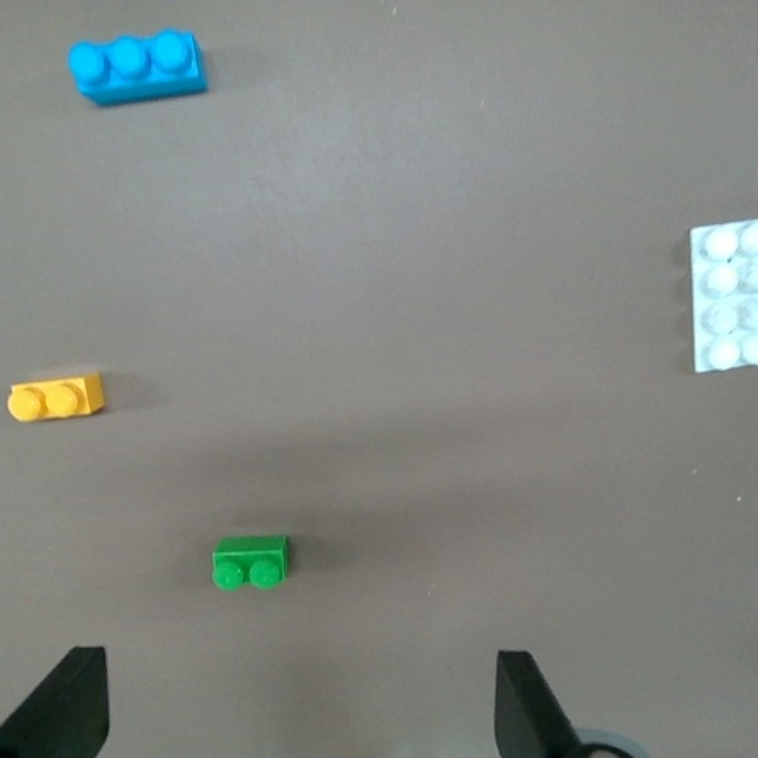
Quick sanity check: is the green two-stud brick at pixel (248, 560) closer than 98 cm to the end effector tips? True or false? True
from the fingertips, is the yellow block at pixel (79, 395) under 20 cm away
True or false? False
